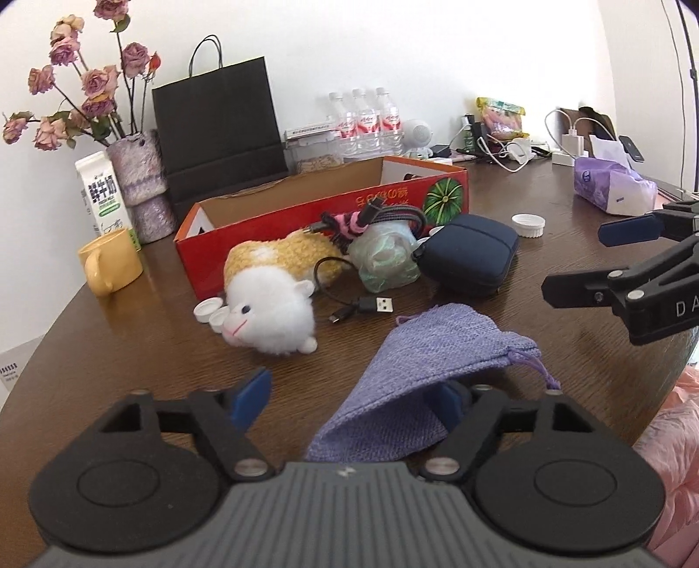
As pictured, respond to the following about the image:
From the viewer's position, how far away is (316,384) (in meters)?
0.194

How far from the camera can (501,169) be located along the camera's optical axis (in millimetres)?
673

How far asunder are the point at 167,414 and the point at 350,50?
884 millimetres

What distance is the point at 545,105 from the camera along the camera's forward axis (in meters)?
0.910

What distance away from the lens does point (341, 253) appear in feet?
0.925

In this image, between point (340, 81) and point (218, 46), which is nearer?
point (218, 46)

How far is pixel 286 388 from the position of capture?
7.66 inches

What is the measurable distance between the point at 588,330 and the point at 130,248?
1.852 ft

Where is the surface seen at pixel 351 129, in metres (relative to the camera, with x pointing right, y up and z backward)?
(0.007, 0.394, -0.720)

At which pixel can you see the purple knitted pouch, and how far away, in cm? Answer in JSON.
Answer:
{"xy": [441, 350], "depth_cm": 14.6}

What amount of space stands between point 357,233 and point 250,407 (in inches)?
7.11

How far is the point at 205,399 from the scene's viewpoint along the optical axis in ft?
0.289

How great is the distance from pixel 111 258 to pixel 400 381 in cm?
45.3

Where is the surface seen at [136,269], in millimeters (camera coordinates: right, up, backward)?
(-329, 35, -432)

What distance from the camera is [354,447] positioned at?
5.15 inches

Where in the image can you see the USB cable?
[367, 306]

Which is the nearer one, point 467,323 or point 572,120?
point 467,323

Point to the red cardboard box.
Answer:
(323, 206)

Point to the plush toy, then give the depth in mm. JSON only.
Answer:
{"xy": [271, 302], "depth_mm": 202}

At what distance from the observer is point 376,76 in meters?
0.722

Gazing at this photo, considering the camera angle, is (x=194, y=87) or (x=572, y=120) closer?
(x=194, y=87)
